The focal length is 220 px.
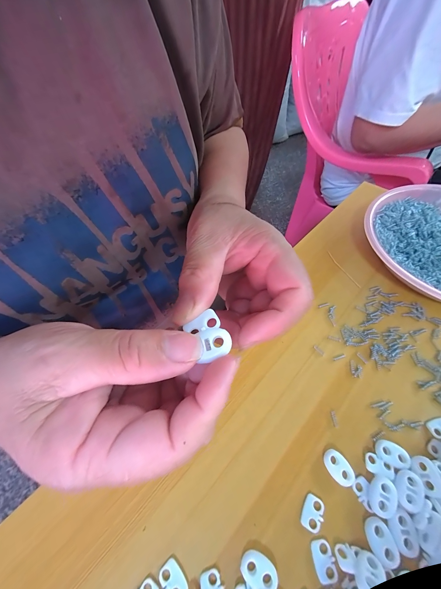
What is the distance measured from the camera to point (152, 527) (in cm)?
15.2

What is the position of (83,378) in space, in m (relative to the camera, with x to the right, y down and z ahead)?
(-0.053, 0.032, 0.086)

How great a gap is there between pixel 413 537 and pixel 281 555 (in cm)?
8.3

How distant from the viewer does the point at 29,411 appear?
0.269 ft

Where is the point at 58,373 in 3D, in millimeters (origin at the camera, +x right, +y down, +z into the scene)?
(-62, 30, 85)

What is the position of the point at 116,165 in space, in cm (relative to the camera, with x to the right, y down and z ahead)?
(-7.2, -8.9, 15.4)

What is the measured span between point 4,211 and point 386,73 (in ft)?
1.96

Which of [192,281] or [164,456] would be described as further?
[192,281]

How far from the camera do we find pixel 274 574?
13.5 cm

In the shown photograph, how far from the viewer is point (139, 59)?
141 mm

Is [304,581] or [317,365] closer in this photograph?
[304,581]

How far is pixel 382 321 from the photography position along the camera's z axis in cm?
22.2

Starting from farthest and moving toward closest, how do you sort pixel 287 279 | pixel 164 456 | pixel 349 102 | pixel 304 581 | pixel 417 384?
pixel 349 102 → pixel 417 384 → pixel 304 581 → pixel 287 279 → pixel 164 456

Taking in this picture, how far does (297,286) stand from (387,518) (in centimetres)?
16.9

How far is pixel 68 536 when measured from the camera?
151 millimetres

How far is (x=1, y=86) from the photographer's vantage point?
4.48 inches

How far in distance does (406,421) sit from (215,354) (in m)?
0.18

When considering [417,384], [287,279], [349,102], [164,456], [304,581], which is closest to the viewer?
[164,456]

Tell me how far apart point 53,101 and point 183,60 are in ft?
0.33

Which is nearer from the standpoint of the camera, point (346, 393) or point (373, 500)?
point (373, 500)

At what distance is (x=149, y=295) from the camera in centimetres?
21.6

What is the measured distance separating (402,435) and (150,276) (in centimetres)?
24.9

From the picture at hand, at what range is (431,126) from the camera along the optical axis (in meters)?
0.44
